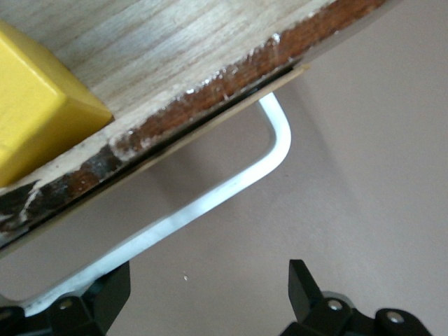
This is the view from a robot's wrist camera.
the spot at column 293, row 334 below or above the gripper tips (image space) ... below
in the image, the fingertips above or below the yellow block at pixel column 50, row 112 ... below
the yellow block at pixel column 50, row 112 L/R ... left
